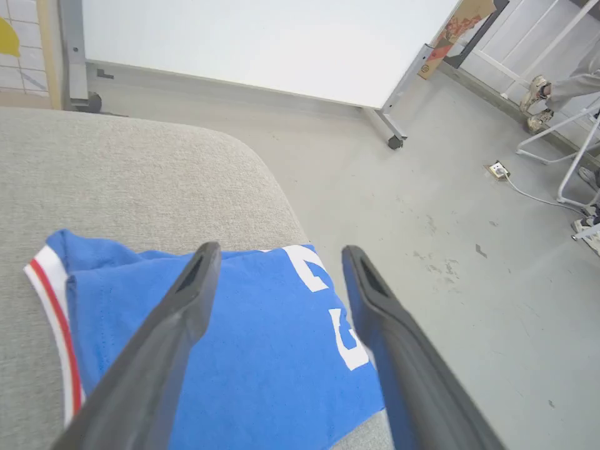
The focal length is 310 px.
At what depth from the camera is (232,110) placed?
1072 millimetres

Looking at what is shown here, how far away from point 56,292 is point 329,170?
3.253 ft

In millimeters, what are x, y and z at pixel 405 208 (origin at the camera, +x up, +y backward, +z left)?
(59, -1147, -380)

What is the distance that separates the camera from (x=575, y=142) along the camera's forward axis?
2284 millimetres

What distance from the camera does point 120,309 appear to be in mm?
165

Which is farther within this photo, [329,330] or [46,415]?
[329,330]

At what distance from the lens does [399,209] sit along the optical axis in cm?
112.8

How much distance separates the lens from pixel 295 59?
3.427 feet

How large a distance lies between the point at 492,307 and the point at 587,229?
0.955 m

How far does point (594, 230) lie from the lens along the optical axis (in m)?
1.524

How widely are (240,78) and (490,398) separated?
1.167 meters

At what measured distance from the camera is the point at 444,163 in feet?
4.925

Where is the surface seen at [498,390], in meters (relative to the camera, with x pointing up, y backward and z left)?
(-0.422, -0.819, -0.505)

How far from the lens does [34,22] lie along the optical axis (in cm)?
54.6

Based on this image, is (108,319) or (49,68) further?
(49,68)

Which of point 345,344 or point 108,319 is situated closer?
point 108,319

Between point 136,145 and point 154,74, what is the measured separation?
85.8 centimetres

